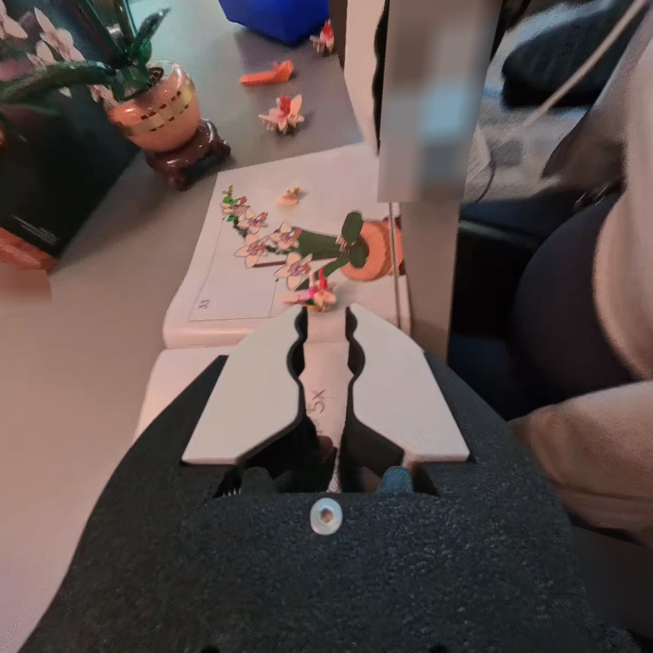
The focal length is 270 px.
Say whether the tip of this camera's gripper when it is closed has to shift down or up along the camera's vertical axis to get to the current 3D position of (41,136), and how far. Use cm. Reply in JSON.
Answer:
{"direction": "up", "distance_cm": 16.9}

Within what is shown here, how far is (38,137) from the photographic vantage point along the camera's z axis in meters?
0.255

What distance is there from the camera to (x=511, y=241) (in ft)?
0.929

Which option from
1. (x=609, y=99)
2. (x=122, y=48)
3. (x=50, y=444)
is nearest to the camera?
(x=50, y=444)

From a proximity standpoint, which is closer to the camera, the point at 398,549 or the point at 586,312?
the point at 398,549

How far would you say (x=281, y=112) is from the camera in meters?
0.277

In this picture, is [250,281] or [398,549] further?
[250,281]

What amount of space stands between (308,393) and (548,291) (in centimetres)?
20.6

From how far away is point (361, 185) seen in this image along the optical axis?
232 millimetres

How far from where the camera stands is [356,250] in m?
0.206

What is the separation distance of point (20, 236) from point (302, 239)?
266mm

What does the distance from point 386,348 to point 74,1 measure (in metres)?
0.327

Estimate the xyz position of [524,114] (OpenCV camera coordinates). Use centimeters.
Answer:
(83.6, -89.7, 115.8)

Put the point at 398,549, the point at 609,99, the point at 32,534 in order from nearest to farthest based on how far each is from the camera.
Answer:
the point at 398,549 < the point at 32,534 < the point at 609,99

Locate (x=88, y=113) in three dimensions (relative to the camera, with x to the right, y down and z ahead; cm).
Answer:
(-24.9, -22.3, 28.7)

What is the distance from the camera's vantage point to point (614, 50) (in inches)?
10.94

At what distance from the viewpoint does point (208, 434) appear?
69 mm

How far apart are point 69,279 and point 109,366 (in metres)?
0.125

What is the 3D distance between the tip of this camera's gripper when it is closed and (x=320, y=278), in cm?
4.8

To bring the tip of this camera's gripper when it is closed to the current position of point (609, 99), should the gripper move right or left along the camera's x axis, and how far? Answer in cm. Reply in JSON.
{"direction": "right", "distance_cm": 25.8}

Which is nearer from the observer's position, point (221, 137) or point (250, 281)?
point (250, 281)

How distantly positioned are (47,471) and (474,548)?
25.9 cm

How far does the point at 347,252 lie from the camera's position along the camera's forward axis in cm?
20.7

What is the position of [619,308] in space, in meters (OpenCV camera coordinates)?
(0.175, -0.011, 0.163)

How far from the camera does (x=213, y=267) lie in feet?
0.755

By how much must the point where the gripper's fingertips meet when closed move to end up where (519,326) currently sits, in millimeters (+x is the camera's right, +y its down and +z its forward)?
(167, 9, 93)

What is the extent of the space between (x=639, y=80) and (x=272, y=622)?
0.263 meters
